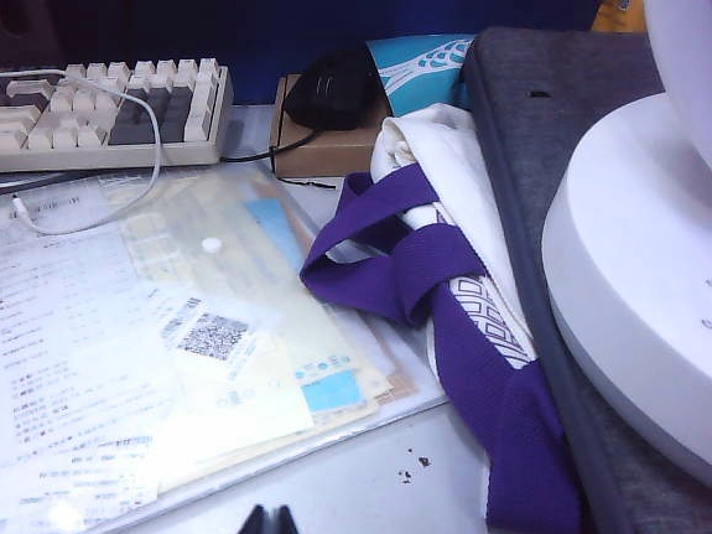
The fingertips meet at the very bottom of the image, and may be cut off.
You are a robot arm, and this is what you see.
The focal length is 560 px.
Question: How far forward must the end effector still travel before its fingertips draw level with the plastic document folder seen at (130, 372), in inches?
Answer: 6.0 inches.

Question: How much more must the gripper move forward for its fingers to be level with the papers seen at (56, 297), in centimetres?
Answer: 21.1 centimetres.

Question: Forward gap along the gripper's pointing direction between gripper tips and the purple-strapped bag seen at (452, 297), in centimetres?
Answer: 16.3 centimetres.

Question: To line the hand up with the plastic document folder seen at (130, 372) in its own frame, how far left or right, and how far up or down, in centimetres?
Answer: 8.8 centimetres left / 9.5 centimetres down.

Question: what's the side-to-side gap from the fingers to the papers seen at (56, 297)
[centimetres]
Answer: 14.9 centimetres left.

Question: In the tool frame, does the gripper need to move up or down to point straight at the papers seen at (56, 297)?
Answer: Down.

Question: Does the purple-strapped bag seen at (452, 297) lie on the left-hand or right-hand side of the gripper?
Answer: Right.

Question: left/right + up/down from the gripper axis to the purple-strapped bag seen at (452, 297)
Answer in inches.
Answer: 2.6 inches right / 2.2 inches down.

